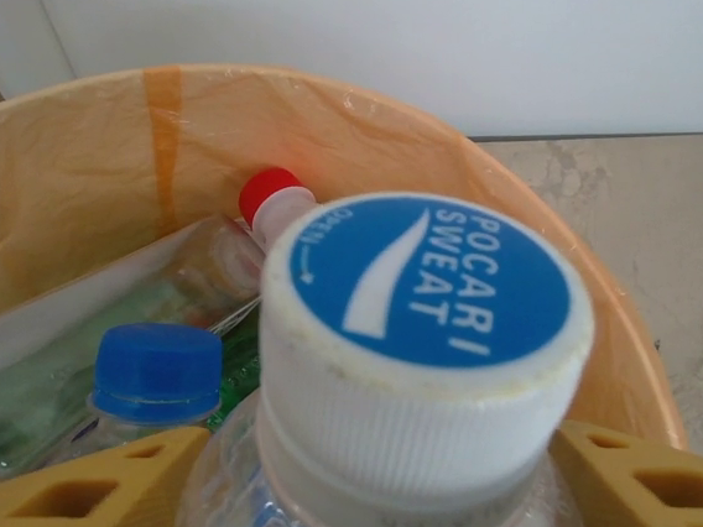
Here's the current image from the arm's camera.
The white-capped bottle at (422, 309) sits 0.044 m from the gripper's fingertips.
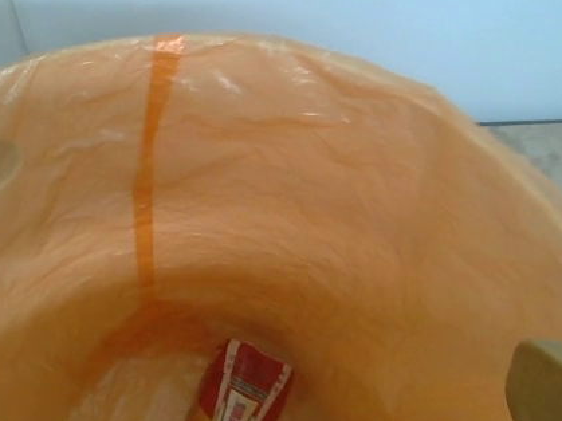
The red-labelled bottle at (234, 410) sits 0.281 m from the gripper's fingertips.
